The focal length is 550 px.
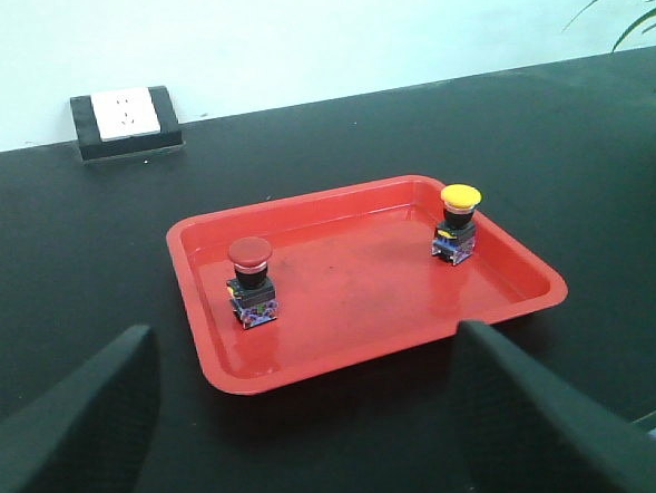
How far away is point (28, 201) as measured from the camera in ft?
2.297

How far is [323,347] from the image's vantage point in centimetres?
47.8

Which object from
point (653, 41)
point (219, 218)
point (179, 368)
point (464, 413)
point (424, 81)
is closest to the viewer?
point (464, 413)

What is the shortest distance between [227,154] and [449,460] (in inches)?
22.13

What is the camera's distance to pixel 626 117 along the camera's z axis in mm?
933

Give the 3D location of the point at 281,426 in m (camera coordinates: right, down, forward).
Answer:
(-0.035, 0.133, 0.415)

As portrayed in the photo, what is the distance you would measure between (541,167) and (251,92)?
0.490 m

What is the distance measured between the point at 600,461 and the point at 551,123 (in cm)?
93.4

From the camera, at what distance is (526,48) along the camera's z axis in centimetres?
116.6

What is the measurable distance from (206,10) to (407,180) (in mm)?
438

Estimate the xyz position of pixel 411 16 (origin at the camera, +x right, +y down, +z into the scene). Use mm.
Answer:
(153, -423, 1003)

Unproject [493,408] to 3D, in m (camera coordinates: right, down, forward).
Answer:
(0.030, 0.029, 0.103)

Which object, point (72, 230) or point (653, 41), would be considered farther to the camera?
point (653, 41)

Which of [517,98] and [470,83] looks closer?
[517,98]

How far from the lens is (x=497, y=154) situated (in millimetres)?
812

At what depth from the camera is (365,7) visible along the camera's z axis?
37.54 inches

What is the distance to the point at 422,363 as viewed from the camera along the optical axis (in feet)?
1.538

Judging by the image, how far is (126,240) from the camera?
0.623m

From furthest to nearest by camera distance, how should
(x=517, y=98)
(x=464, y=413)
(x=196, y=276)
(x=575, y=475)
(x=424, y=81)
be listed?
(x=424, y=81)
(x=517, y=98)
(x=196, y=276)
(x=464, y=413)
(x=575, y=475)

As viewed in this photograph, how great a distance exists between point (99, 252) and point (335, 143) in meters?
0.398

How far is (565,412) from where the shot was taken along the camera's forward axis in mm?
84

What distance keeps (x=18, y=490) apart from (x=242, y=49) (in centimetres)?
91.6
